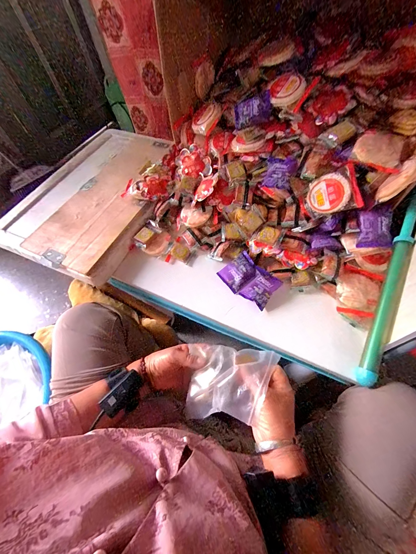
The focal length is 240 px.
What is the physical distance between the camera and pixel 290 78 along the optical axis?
50.1 centimetres

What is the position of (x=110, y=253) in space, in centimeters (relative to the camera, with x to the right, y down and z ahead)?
(-23.1, -5.5, 56.2)

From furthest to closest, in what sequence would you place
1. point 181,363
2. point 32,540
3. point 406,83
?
point 406,83, point 181,363, point 32,540

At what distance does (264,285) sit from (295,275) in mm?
73

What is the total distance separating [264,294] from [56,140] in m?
1.579

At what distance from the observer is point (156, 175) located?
65.9cm

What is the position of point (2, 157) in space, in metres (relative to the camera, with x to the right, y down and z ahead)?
(-1.174, -0.686, 1.354)

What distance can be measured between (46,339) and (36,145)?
1.336 metres

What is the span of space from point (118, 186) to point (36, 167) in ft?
3.962

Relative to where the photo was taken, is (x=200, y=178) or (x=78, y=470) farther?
(x=200, y=178)

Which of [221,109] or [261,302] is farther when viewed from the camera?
[221,109]

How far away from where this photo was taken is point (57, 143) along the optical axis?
1404 mm

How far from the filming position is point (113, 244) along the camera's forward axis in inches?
22.77

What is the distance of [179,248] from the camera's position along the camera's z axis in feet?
1.934

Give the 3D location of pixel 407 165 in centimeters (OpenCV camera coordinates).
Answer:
(36.0, -20.2, 42.8)

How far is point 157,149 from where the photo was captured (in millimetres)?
766

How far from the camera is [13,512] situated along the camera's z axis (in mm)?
192

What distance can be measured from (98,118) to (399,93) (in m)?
1.274

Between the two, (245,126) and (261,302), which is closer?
(261,302)

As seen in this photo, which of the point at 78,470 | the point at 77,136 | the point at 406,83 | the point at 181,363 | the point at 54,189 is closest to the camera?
the point at 78,470

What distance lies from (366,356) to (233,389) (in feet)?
0.771

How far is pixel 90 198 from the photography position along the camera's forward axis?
2.204ft

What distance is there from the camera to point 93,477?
22.8 cm
